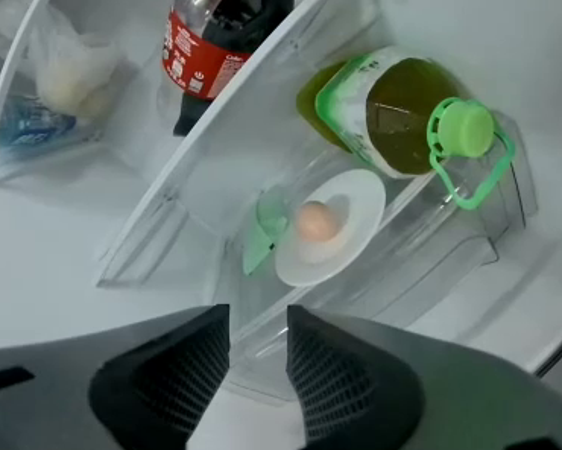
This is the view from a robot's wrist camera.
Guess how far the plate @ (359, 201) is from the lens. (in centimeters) Depth: 23.7 centimeters.
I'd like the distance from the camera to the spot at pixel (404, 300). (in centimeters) Somewhere near 24.3 centimeters.
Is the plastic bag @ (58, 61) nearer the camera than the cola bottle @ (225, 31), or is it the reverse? That's the cola bottle.
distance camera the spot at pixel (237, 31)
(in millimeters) Maybe 136 millimeters.
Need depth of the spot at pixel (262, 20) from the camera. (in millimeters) 135 millimeters from the camera.
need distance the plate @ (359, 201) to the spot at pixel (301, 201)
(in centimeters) They're about 12.6 centimeters apart.
